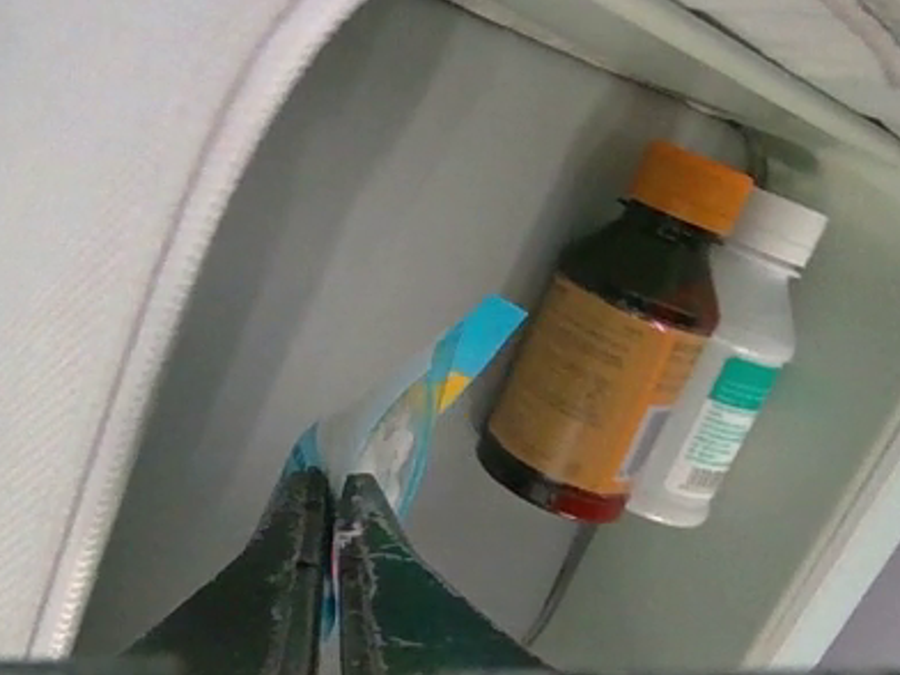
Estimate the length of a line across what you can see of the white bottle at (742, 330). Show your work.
Real span ≈ 9.9 cm
Edges: (677, 525), (786, 200)
Span in the image = √((786 − 677)² + (525 − 200)²) = 343 px
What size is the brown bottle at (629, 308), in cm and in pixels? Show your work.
Real span ≈ 9.7 cm
Edges: (533, 501), (703, 160)
Span in the image = √((703 − 533)² + (501 − 160)²) = 381 px
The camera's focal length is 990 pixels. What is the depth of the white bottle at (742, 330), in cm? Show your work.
Depth = focal length × real span / span in the image = 990 × 9.9 / 343 = 28.6 cm
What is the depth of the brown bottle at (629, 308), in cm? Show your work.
Depth = focal length × real span / span in the image = 990 × 9.7 / 381 = 25.2 cm
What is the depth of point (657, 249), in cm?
25.1
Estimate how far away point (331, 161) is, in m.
0.215
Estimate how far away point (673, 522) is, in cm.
29.9
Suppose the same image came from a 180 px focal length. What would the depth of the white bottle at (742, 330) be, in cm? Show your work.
Depth = focal length × real span / span in the image = 180 × 9.9 / 343 = 5.2 cm
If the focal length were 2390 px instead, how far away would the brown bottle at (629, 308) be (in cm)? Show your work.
Depth = focal length × real span / span in the image = 2390 × 9.7 / 381 = 60.8 cm
